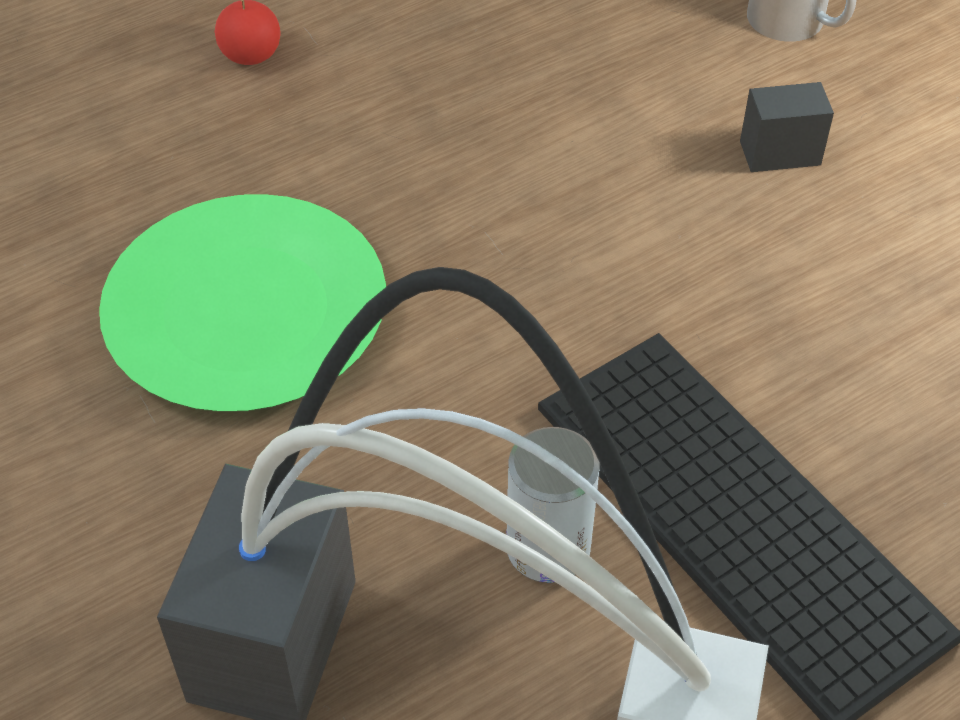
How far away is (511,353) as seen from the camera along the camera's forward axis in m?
1.312

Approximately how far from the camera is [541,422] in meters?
1.266

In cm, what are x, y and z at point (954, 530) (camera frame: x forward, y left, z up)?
(120.1, -37.6, -13.5)

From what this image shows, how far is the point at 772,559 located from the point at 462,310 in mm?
358

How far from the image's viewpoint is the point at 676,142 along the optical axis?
147.5cm

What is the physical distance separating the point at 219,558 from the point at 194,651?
66mm

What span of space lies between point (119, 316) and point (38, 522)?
205 millimetres

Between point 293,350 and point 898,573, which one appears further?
point 293,350

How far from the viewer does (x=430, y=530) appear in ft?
3.940

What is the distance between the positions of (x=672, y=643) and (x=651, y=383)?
0.370 metres

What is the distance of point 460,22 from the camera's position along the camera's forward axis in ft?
5.206

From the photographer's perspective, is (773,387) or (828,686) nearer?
(828,686)

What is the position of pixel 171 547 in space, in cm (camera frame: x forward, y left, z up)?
(119.1, 24.3, -14.8)

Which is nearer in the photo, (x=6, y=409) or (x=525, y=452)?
(x=525, y=452)

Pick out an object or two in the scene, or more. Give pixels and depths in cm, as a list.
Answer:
- box [786, 126]: 140.6 cm
- plate [237, 300]: 134.4 cm

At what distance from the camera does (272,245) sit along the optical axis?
1.384 m

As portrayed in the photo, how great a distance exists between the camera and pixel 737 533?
1.179 m

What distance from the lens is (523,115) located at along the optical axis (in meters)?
1.499
